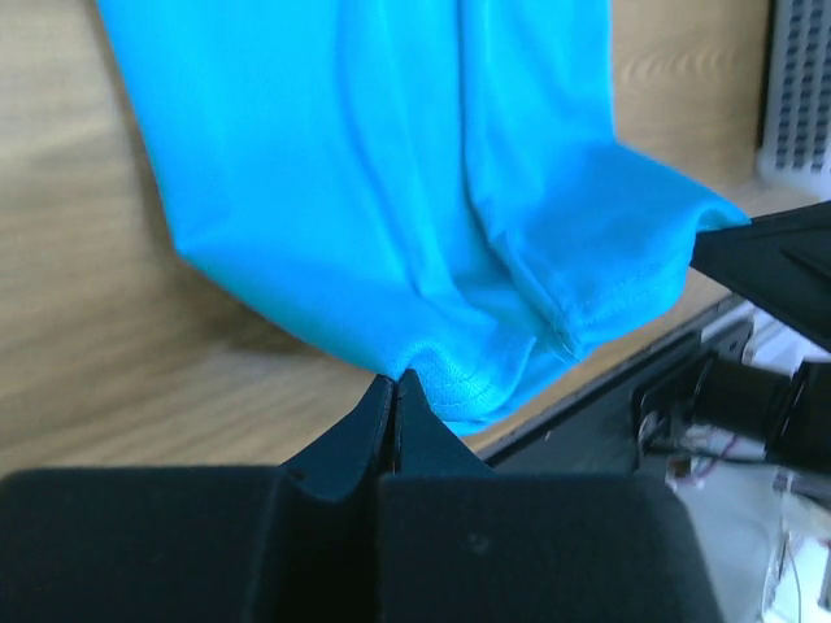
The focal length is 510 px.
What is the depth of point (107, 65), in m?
0.145
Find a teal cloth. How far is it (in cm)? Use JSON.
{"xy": [403, 175], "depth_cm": 20.0}
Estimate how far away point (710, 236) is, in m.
0.208
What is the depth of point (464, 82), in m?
0.219
